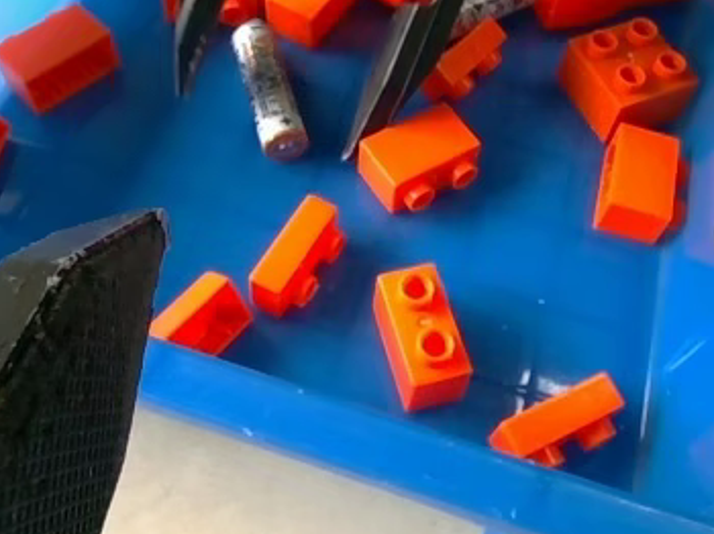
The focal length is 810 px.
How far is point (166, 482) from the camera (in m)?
0.183
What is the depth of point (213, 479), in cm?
18.4
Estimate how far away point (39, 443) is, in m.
0.065
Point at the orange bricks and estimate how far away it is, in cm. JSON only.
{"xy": [417, 155], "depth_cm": 21.8}
